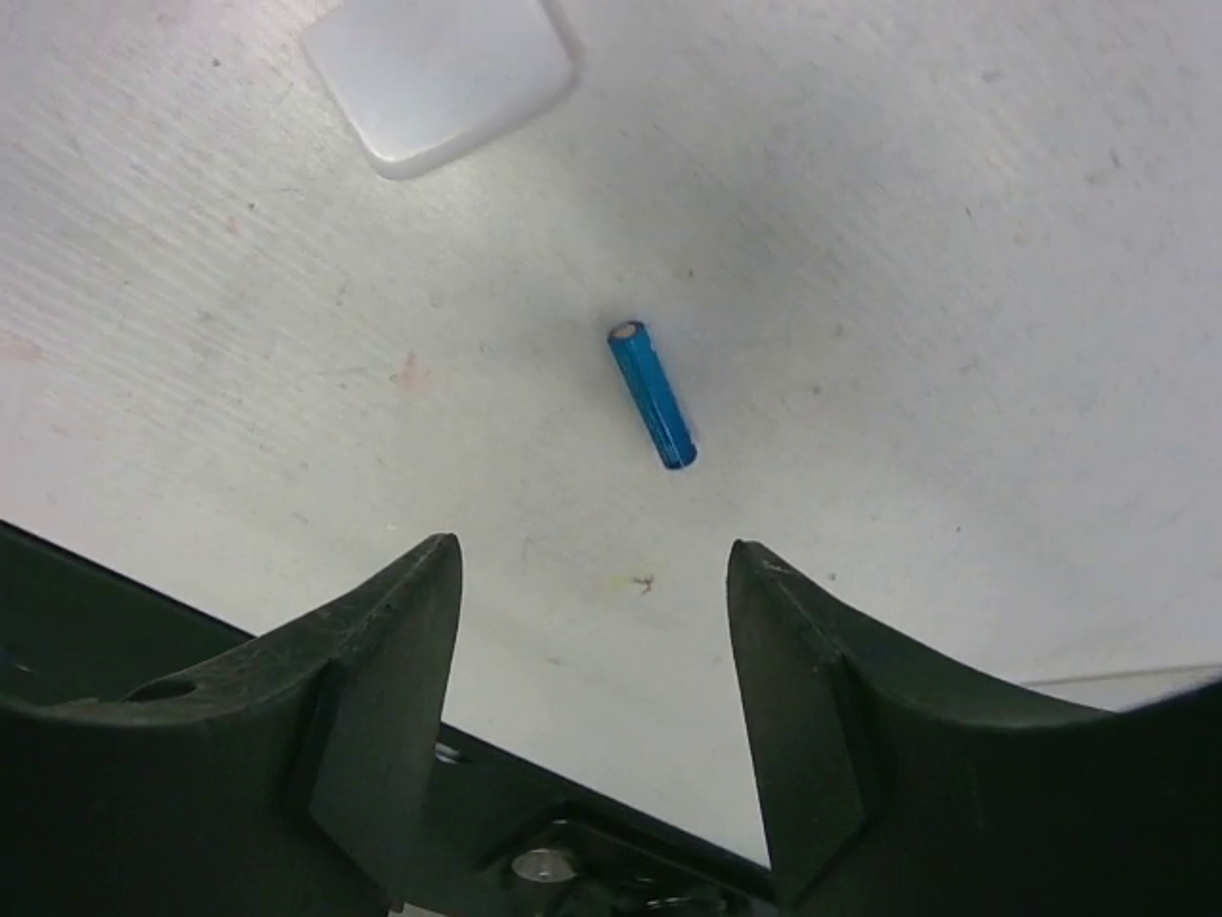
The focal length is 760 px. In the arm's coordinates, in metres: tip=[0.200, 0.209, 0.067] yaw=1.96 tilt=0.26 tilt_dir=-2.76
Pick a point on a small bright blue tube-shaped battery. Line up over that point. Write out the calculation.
Small bright blue tube-shaped battery: pixel (631, 342)
Going straight down, the gripper lands at: (595, 386)
Offset right in the picture ≈ 0.009 m
Offset up in the picture ≈ 0.016 m
Picture right, in the arm's axes = (cos(yaw), sin(yaw)) = (cos(1.96), sin(1.96)) = (-0.379, 0.925)
Picture up, in the arm's axes = (-sin(yaw), cos(yaw)) = (-0.925, -0.379)
Move = offset right × picture right + offset up × picture up = 0.009 × (-0.379, 0.925) + 0.016 × (-0.925, -0.379) = (-0.018, 0.002) m
Goal = tip + move = (0.200, 0.209) + (-0.018, 0.002) = (0.182, 0.211) m
Distance to move = √((-0.018)² + 0.002²) = 0.018 m
Lined up to begin with (within 0.02 m)? 0.018 < 0.02, so yes
